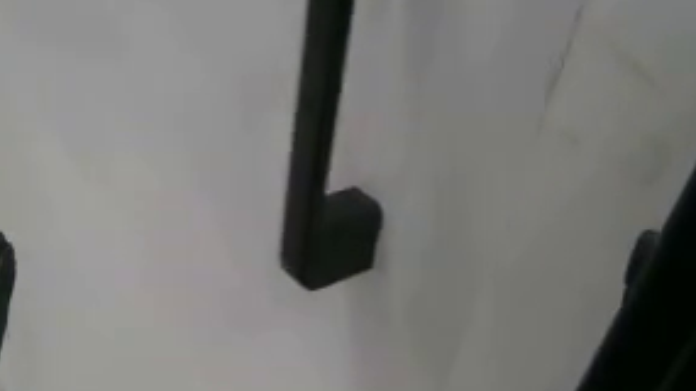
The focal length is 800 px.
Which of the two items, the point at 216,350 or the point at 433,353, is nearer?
the point at 433,353

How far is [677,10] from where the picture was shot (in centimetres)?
11.6

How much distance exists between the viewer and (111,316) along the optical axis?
361 mm

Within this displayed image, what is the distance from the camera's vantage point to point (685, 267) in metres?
0.100

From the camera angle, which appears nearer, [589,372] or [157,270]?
[589,372]

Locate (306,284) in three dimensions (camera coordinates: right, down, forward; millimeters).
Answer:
(-10, 21, 186)

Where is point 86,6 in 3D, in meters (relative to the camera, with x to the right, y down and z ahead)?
(-0.092, -0.066, 0.279)

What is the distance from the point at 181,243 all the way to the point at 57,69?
0.106 m

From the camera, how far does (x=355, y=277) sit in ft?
0.640

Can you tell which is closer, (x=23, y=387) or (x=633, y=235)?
(x=633, y=235)

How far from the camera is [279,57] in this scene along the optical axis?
19.4 centimetres

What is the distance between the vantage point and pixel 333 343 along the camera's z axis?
21.1 centimetres

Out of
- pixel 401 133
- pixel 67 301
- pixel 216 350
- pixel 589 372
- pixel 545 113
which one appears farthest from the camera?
pixel 67 301

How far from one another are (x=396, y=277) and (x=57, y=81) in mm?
206

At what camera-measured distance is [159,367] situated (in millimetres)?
328

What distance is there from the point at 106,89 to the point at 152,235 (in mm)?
56

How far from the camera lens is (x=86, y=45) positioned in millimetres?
290

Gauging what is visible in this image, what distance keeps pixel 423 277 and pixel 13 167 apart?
0.325 m

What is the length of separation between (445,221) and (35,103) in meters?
0.260

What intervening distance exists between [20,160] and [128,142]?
0.157 metres

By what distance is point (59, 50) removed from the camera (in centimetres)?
31.6

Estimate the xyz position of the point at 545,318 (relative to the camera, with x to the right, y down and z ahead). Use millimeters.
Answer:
(36, 23, 149)

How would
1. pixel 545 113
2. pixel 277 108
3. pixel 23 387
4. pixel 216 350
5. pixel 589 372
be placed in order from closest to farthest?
1. pixel 589 372
2. pixel 545 113
3. pixel 277 108
4. pixel 216 350
5. pixel 23 387
